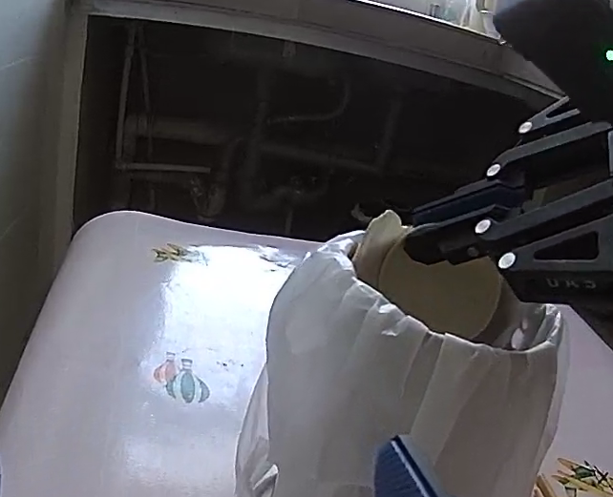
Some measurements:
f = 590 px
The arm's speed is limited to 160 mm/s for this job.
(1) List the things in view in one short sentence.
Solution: In view are a black gripper, a white bag-lined container, a round beige object, a pale surface with printed designs, and pipes in a dark recess.
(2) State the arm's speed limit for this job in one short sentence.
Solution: The arm's speed limit is 160 mm/s.
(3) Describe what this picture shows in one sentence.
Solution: A black robotic gripper reaches into the opening of a container lined with a white bag, where a round beige object sits, on a pale glossy surface with colourful printed designs.
(4) What's the z-distance of the bag-lined holder at 371,402 from the camera? Round it.
Solution: 19 centimeters.
(5) farther from camera: the spot at 468,448 or the spot at 606,469?
Solution: My answer is the spot at 606,469.
(6) Which one is deeper in the image, the spot at 33,198 or the spot at 330,315?
Solution: The spot at 33,198.
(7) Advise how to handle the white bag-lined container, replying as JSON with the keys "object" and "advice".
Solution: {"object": "white bag-lined container", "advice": "Move the gripper slowly near the rim and avoid snagging or tearing the thin liner."}
(8) how far the bag-lined holder at 371,402 from the spot at 468,448
Round it.
Solution: I get 4 centimeters.
